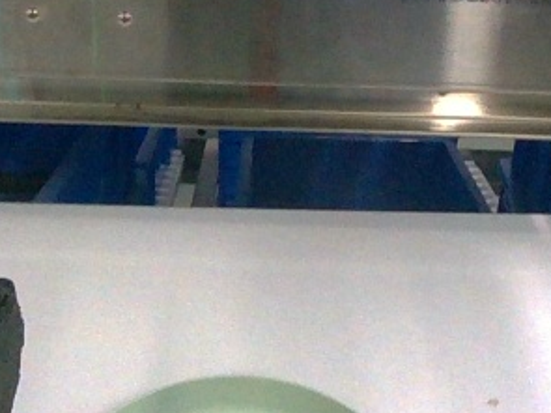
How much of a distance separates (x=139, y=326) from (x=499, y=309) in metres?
0.22

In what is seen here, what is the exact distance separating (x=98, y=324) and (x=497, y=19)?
0.30m

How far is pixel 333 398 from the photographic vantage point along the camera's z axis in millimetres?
392

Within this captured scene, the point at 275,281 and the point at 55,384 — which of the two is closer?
the point at 55,384

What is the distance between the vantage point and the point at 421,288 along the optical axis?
0.49 metres

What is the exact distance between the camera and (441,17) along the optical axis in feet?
1.47

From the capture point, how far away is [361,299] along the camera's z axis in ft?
1.58

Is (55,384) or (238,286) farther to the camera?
(238,286)

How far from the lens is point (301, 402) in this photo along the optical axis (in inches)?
15.71

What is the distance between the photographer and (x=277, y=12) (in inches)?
17.53

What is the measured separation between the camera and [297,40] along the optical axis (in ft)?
1.49

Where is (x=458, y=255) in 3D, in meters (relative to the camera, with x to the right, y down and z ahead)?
(0.125, 0.033, 0.523)

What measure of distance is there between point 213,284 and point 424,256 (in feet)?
0.48

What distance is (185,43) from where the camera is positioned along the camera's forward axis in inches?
17.96

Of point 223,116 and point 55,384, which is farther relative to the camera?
point 223,116

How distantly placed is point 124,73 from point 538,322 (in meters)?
0.30

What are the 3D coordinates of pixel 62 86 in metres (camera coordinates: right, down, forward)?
(-0.137, -0.077, 0.474)

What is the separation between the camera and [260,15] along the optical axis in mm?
447

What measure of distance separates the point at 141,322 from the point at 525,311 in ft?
0.79

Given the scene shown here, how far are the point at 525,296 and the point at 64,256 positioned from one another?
0.996 feet

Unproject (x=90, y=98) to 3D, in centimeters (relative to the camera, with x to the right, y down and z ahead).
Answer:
(-12.1, -7.1, 48.1)
